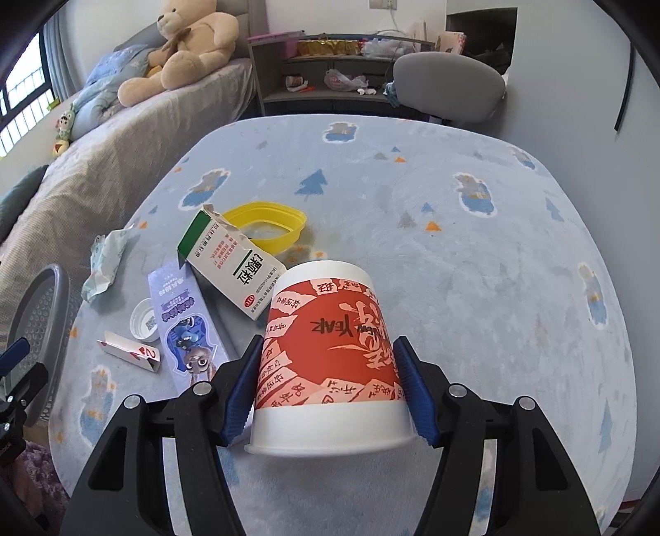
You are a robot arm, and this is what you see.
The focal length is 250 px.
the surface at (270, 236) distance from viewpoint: 234 mm.
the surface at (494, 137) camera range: 624 mm.
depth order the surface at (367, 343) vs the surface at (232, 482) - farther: The surface at (232, 482).
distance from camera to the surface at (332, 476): 121 mm.
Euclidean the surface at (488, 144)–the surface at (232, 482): 571 mm.
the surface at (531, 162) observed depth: 333 mm.
